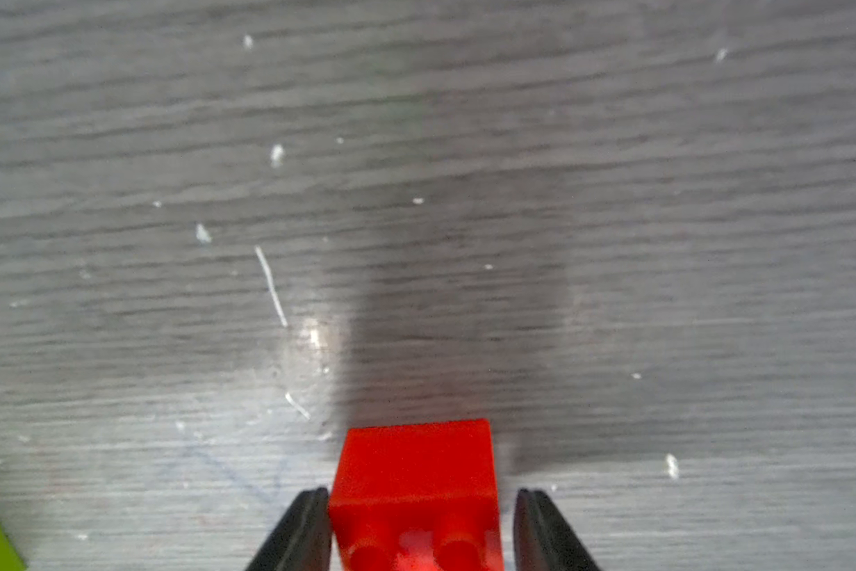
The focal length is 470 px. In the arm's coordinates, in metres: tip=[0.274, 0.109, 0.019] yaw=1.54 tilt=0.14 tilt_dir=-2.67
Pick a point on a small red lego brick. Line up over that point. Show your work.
Small red lego brick: pixel (412, 460)
Going straight down, the gripper lands at: (440, 511)
Error right in the image ≈ -0.005 m
Error up in the image ≈ 0.014 m
Image right, in the arm's axes = (cos(yaw), sin(yaw)) = (cos(1.54), sin(1.54)) = (0.031, 1.000)
Image up, in the arm's axes = (-sin(yaw), cos(yaw)) = (-1.000, 0.031)
Move = error right × image right + error up × image up = -0.005 × (0.031, 1.000) + 0.014 × (-1.000, 0.031) = (-0.014, -0.005) m
Target = tip + move = (0.274, 0.109) + (-0.014, -0.005) = (0.260, 0.104) m
Distance to move = √((-0.014)² + (-0.005)²) = 0.015 m
Lined up before moving (within 0.02 m)? 0.015 < 0.02, so yes
